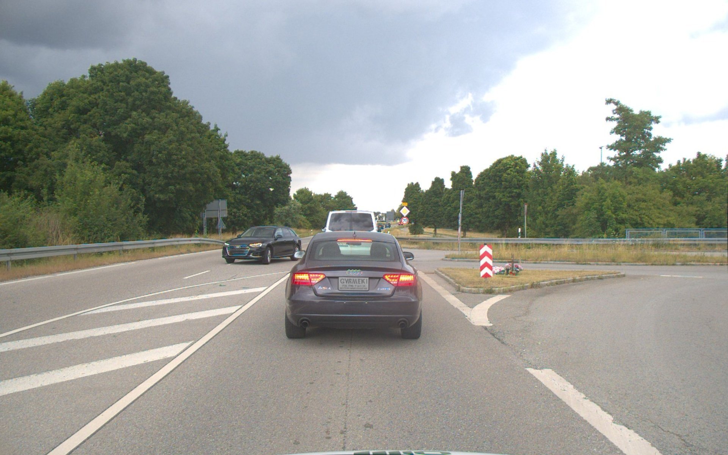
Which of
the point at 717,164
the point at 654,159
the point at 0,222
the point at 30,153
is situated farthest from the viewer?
the point at 717,164

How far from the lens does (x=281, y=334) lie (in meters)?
7.61

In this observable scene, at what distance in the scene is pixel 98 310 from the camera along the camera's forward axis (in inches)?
417

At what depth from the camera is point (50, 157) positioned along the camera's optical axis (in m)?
39.4

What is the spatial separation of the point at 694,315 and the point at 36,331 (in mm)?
10561

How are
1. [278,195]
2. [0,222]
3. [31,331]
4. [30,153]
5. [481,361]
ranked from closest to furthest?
[481,361] < [31,331] < [0,222] < [30,153] < [278,195]

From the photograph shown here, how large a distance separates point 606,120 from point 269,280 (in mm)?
36083

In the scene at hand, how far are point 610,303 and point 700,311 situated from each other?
1.61 meters

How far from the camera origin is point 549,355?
7.24 meters

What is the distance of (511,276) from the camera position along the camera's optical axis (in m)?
17.4

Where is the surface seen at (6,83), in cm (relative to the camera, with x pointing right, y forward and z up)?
(-2597, 4377, 957)

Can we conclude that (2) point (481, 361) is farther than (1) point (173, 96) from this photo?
No

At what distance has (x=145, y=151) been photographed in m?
38.8

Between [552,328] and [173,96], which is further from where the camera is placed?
[173,96]

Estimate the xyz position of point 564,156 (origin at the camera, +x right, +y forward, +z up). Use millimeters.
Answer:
(19012, 59898, 6283)

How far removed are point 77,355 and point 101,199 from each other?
2209 cm

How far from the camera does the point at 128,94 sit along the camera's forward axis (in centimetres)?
4014

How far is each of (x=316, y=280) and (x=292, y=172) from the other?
230 feet

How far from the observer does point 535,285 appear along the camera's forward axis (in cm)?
1519

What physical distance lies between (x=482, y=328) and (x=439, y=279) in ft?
27.1

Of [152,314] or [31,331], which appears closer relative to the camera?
[31,331]

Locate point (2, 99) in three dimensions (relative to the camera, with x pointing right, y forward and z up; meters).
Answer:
(-25.78, 42.92, 8.33)

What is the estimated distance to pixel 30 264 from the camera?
1948 cm
